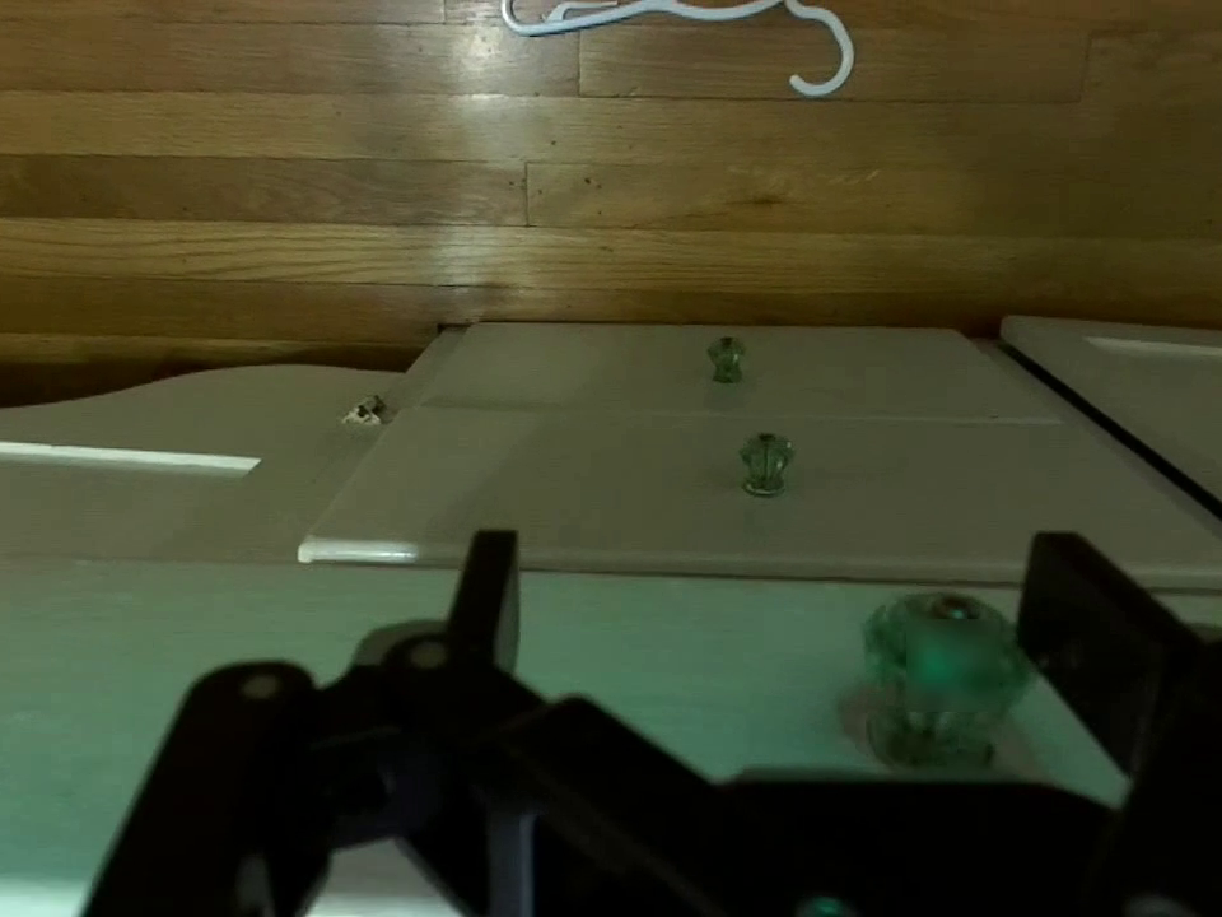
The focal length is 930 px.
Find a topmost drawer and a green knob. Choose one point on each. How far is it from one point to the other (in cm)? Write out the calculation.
Topmost drawer: pixel (917, 373), depth: about 72.7 cm
Green knob: pixel (769, 450), depth: about 50.0 cm
Offset in the image plane: about 17.1 cm
Depth offset = 72.7 - 50.0 = 22.7 cm
Straight-line distance = sqrt(offset in the image plane^2 + depth offset^2) = sqrt(17.1^2 + 22.7^2) = 28.4 cm
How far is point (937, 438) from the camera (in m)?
0.59
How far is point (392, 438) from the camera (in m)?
0.59
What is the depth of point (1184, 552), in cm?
44.4
